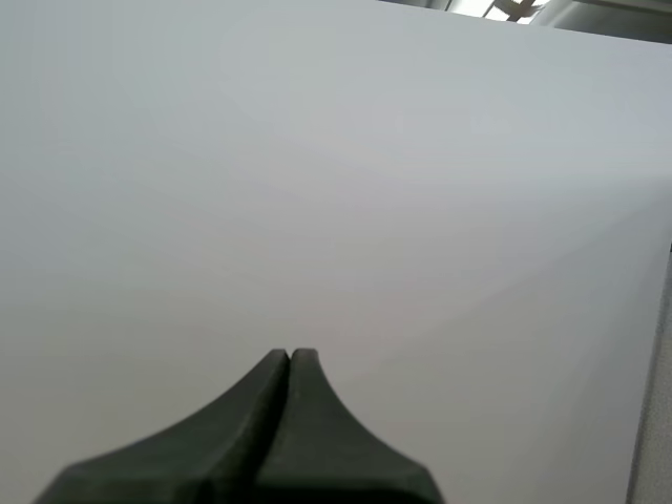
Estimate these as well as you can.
The distance between the lens and point [69, 331] is 45 cm.
The distance between the lens and point [225, 32] is 49 cm.
The distance between the lens and point [607, 479] is 48 cm.
